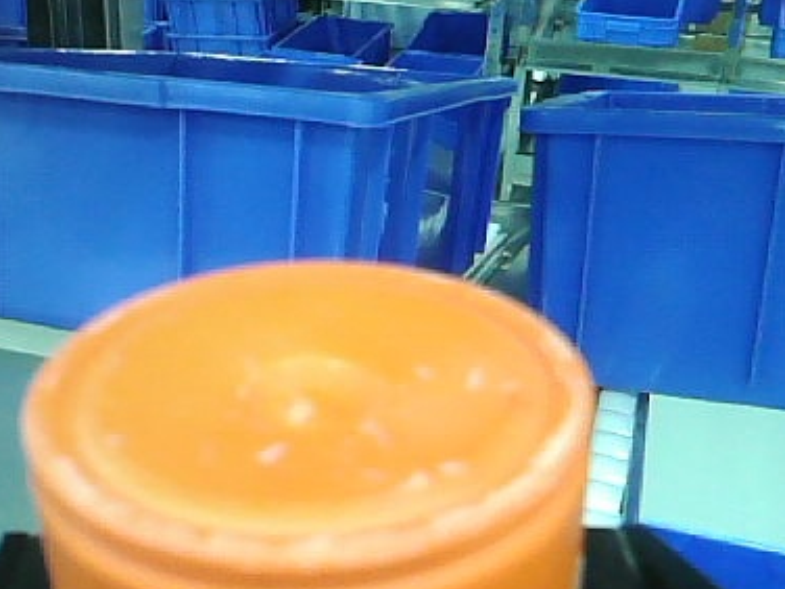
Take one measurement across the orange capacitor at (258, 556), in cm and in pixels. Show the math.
True size ≈ 4.1 cm
Edges: (46, 556), (581, 556)
Apparent size = 581 − 46 = 535 px
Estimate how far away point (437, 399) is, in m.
0.082
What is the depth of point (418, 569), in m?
0.067
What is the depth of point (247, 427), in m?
0.080
